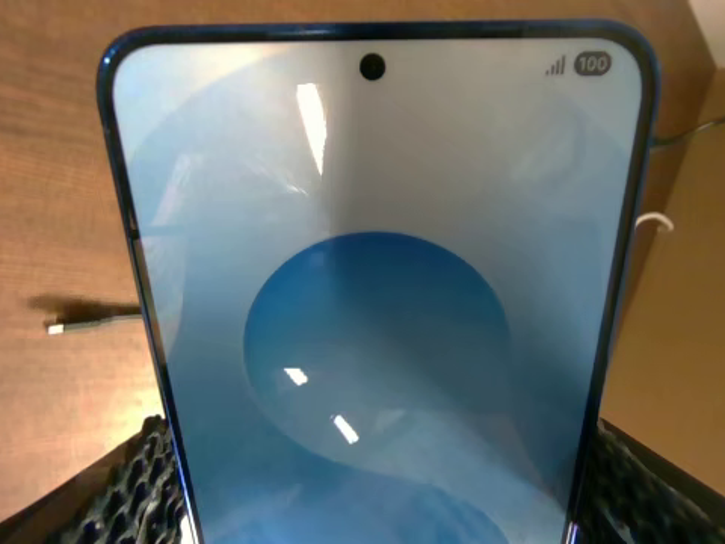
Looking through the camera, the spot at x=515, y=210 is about 7 cm away.
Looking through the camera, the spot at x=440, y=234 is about 7 cm away.
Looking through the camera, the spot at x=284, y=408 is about 9 cm away.
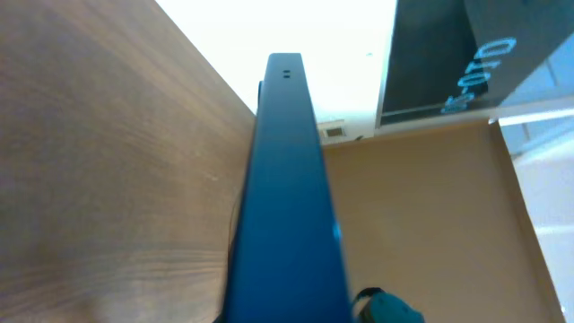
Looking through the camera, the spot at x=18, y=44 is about 25 cm away.
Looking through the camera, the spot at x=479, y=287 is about 93 cm away.
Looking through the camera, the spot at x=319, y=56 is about 63 cm away.
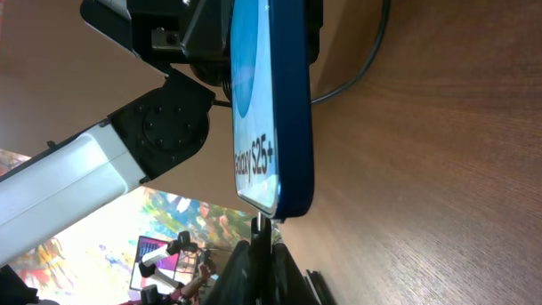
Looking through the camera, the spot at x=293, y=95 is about 6 cm away.
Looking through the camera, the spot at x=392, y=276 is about 34 cm away.
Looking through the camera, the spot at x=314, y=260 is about 54 cm away.
